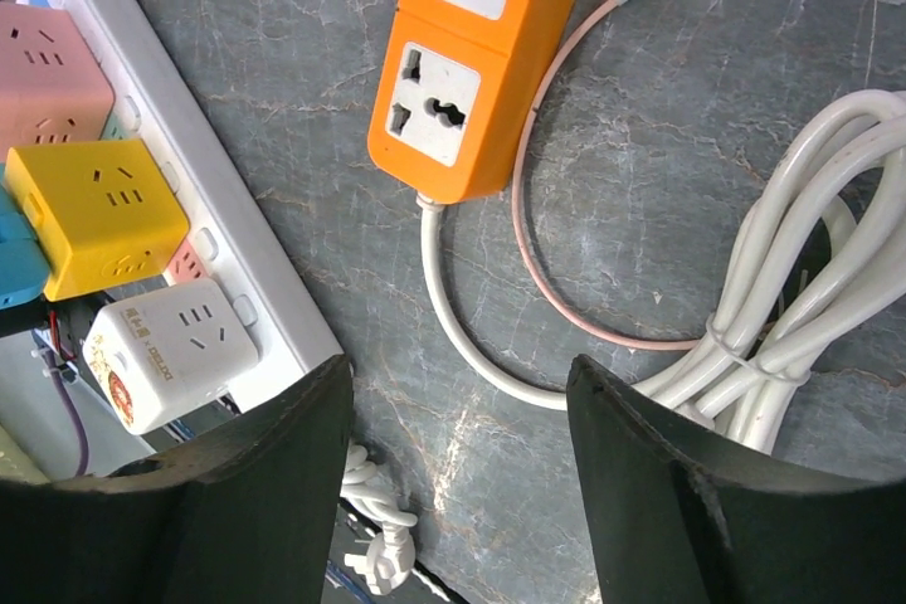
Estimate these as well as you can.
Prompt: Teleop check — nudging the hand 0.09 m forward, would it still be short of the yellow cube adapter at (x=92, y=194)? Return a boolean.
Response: true

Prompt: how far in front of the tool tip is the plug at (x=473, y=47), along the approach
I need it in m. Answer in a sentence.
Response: The axial distance from the jaws to the plug at (x=473, y=47) is 0.094 m.

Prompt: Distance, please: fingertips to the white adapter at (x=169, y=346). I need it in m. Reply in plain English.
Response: Distance from the fingertips to the white adapter at (x=169, y=346): 0.178 m.

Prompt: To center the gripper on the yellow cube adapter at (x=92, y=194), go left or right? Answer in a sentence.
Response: With the gripper as reference, the yellow cube adapter at (x=92, y=194) sits to the left.

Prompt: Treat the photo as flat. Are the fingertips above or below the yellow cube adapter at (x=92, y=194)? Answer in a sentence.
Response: In the photo, the fingertips are below the yellow cube adapter at (x=92, y=194).

